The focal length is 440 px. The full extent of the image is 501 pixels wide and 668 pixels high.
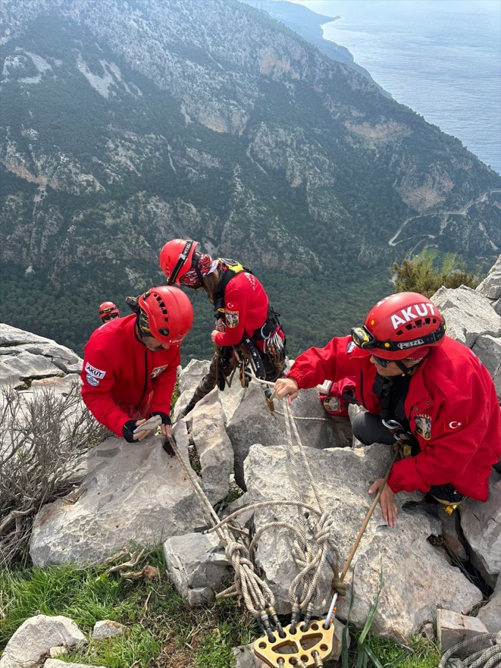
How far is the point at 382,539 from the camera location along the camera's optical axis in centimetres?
306

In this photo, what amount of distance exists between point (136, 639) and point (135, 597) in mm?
311

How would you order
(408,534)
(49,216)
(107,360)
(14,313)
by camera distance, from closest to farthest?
(408,534) → (107,360) → (14,313) → (49,216)

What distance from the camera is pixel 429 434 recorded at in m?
3.10

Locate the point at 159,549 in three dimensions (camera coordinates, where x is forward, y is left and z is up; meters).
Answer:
(3.26, 0.68, -1.60)

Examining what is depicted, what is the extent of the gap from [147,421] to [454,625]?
264 centimetres

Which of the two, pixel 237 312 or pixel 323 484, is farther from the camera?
pixel 237 312

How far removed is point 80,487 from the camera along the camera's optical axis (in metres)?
3.88

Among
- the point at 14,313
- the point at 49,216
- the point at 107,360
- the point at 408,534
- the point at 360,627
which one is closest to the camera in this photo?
the point at 360,627

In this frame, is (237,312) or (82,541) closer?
(82,541)

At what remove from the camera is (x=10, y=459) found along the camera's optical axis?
13.1 feet

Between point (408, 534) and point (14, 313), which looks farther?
point (14, 313)

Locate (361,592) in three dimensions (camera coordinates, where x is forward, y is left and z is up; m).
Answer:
(2.76, -0.70, -1.63)

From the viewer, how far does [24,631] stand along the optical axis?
105 inches

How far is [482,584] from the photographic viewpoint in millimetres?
3148

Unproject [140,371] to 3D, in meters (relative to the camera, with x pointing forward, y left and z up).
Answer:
(4.01, 1.01, -0.34)

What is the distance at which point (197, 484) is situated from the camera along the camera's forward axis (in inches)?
133

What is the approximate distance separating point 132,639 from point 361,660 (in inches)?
53.5

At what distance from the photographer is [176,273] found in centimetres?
473

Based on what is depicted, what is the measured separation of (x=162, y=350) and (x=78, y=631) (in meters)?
2.14

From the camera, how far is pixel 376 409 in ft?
12.1

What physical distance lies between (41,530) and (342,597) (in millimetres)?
2349

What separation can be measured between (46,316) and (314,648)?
66.1 meters
